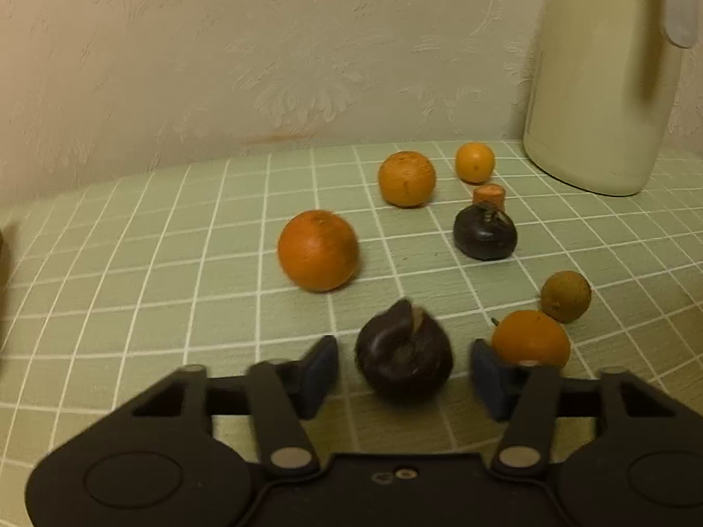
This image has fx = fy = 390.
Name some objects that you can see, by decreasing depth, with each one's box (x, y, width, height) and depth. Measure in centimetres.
orange fruit: [455, 142, 40, 42], 27.9 cm
orange fruit: [378, 151, 58, 57], 24.4 cm
small brown fruit: [453, 201, 65, 60], 21.5 cm
orange fruit: [277, 210, 82, 82], 17.8 cm
small brown fruit: [541, 271, 51, 52], 17.4 cm
orange fruit: [491, 310, 79, 57], 14.6 cm
small brown fruit: [355, 299, 98, 103], 13.9 cm

